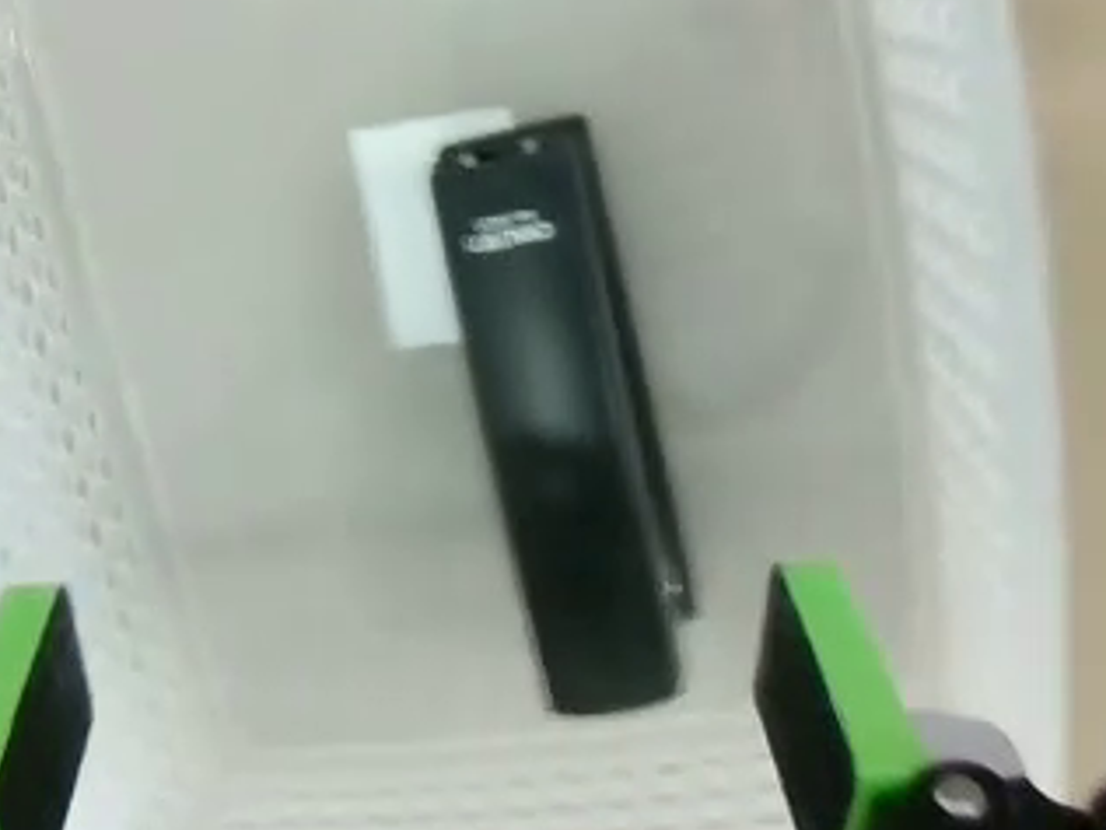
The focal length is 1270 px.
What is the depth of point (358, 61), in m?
0.272
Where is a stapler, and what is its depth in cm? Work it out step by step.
Location: (561, 411)
Opposite edges: (503, 137), (633, 710)
Size in pixels = sqrt((633 - 503)**2 + (710 - 137)**2) = 588 px
Physical size ~ 11.5 cm
Distance = focal length * physical size / size in pixels = 1270 * 11.5 / 588 = 24.8 cm
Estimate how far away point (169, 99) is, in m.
0.282
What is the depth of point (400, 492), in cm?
29.4
